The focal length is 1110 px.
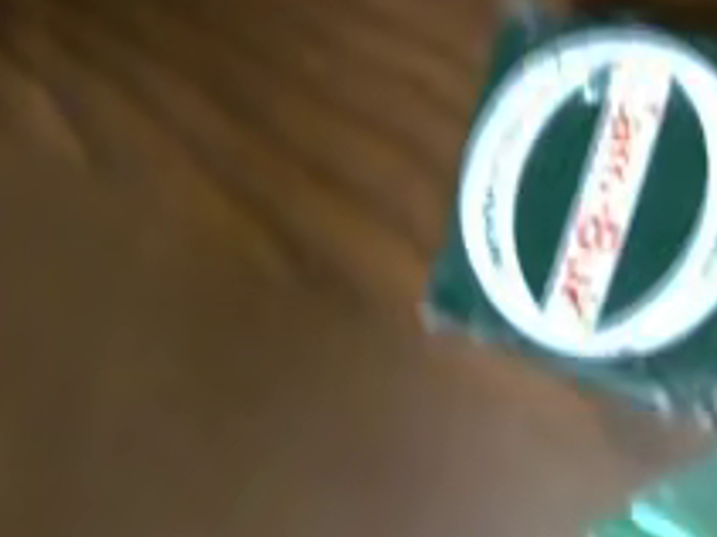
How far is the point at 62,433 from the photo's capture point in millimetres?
300

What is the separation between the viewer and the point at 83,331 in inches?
11.80

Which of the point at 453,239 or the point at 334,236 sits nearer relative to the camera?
the point at 453,239

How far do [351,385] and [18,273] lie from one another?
11.4 centimetres

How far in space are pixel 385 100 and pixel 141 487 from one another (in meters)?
0.115

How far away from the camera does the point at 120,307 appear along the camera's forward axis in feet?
0.960

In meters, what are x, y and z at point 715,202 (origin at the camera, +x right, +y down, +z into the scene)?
(0.060, -0.011, 0.181)

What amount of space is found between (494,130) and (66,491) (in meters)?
0.160

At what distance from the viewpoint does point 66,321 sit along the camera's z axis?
304 mm

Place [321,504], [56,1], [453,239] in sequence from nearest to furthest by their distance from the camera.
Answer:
[453,239]
[321,504]
[56,1]

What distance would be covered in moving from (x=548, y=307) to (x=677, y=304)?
24mm

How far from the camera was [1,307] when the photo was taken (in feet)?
1.046

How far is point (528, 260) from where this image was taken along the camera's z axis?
200 mm

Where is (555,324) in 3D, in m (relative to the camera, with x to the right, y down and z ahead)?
(0.036, 0.010, 0.195)

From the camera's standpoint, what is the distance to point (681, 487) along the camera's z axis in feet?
0.580

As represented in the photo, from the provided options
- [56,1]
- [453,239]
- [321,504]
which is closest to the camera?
[453,239]

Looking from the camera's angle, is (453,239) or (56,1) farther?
(56,1)

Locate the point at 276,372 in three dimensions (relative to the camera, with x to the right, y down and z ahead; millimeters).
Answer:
(-18, 25, 262)

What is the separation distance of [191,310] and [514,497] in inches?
3.86

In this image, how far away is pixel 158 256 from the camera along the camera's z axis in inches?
11.31

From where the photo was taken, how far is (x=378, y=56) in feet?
0.837

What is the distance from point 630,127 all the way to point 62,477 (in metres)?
0.182
